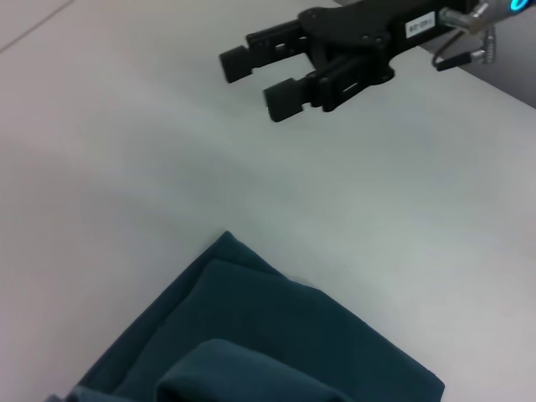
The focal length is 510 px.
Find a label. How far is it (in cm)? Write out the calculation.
Pixel: (425, 23)
Endpoints: (406, 30), (435, 18)
Size in pixels = √((435 − 406)² + (30 − 18)²) = 31 px
Actual size ≈ 2.0 cm
Distance = focal length × actual size / size in pixels = 510 × 2.0 / 31 = 32.9 cm
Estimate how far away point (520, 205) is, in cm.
55.9
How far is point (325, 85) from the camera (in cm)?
28.1
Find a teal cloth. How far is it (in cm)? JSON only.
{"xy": [229, 297], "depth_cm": 40.6}
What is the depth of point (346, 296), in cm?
44.8
